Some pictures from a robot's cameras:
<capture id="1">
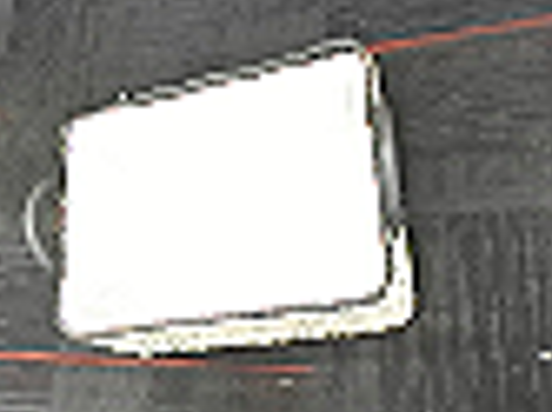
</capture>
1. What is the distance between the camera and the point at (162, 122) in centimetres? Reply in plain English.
Its depth is about 69.4 centimeters.
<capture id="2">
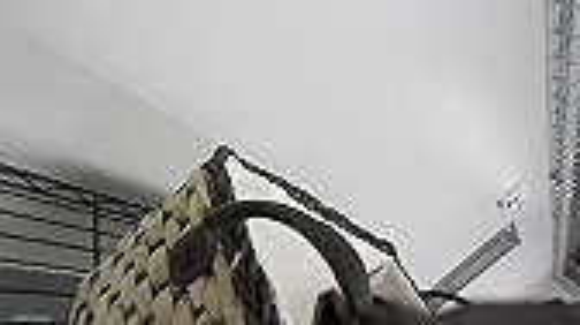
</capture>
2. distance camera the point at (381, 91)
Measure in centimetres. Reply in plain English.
Looks like 60.6 centimeters.
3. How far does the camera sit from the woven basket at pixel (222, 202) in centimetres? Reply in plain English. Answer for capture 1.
Depth: 62.6 centimeters.
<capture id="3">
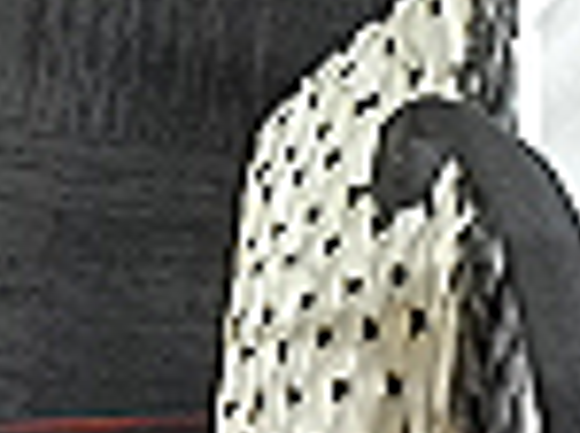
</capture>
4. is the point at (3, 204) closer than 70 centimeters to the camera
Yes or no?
Yes.
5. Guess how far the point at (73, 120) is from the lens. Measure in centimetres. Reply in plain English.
The point at (73, 120) sits about 49.2 centimeters away.
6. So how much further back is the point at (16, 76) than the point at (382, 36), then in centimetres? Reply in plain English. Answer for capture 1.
by 23.0 centimeters
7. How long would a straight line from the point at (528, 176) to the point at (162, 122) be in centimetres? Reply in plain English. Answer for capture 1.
They're about 43.6 centimeters apart.
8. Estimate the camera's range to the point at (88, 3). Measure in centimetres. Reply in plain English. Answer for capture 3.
Depth: 50.0 centimeters.
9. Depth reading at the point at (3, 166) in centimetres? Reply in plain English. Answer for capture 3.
Maybe 47.4 centimeters.
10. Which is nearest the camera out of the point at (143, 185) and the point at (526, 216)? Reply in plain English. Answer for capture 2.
Should be the point at (143, 185).
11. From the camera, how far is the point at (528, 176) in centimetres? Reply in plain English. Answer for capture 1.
70.3 centimeters from the camera.
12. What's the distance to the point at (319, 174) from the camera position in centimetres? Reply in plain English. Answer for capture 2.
Roughly 68.7 centimeters.
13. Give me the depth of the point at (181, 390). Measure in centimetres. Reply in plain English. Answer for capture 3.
It's roughly 51.3 centimeters from the lens.
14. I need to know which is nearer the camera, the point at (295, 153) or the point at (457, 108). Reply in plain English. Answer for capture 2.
Pretty sure it's the point at (295, 153).
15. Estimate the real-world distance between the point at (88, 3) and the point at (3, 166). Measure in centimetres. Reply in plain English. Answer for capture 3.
Roughly 12.6 centimeters in a straight line.
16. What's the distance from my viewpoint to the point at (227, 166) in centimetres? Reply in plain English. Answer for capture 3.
Estimated at 53.3 centimeters.
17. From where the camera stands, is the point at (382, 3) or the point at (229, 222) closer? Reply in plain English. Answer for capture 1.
Pretty sure it's the point at (229, 222).
